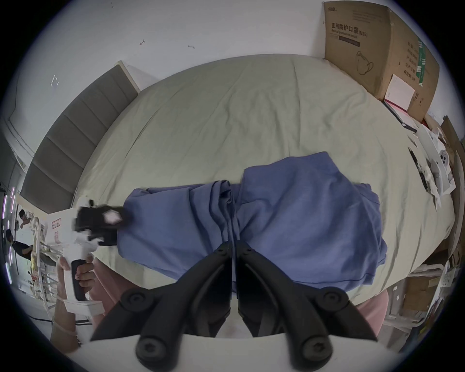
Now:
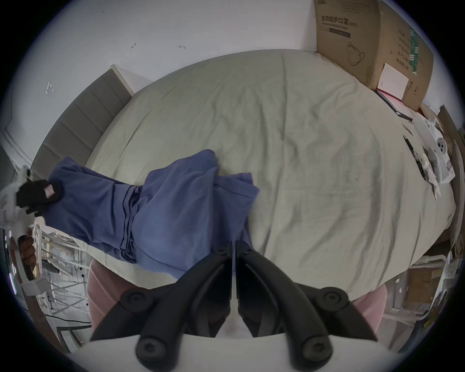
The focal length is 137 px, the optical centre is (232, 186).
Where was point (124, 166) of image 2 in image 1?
[130, 164]
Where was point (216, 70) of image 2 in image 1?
[226, 72]
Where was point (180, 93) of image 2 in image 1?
[190, 93]
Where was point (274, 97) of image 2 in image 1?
[288, 104]
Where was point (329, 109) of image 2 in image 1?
[340, 119]
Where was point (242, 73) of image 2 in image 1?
[253, 77]
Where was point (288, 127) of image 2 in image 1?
[302, 136]
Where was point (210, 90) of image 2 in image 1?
[221, 92]
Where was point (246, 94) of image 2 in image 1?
[260, 99]
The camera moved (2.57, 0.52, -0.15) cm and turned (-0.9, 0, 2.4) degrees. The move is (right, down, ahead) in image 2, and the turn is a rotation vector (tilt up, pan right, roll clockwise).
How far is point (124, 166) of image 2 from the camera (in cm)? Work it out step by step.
In image 1: (130, 164)
Lens distortion: too large to triangulate
Depth by eye: about 31.3 cm
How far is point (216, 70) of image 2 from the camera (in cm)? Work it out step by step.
In image 1: (226, 72)
Lens distortion: too large to triangulate
Depth by eye: about 48.7 cm
